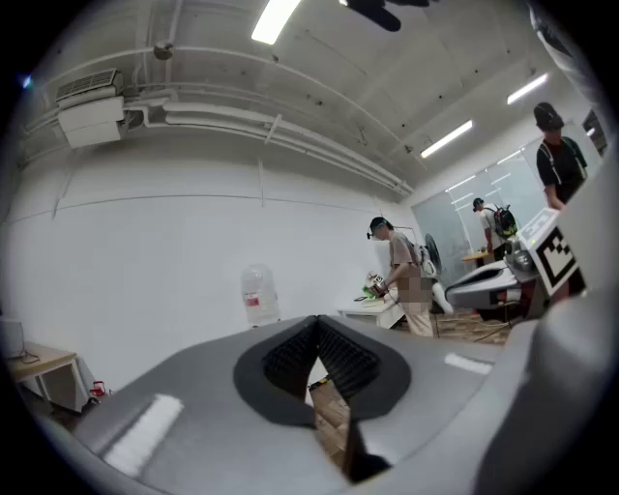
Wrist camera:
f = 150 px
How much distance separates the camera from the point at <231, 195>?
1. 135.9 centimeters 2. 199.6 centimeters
1. 135.9 centimeters

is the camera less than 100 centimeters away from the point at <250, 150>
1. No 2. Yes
1. No

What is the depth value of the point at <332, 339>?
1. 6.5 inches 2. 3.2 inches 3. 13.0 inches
2. 3.2 inches

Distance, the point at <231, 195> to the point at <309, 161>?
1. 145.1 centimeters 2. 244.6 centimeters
1. 145.1 centimeters

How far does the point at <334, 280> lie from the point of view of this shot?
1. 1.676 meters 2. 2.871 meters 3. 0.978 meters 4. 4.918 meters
1. 1.676 meters

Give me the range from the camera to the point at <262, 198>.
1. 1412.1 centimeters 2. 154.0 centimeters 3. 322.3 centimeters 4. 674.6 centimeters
2. 154.0 centimeters

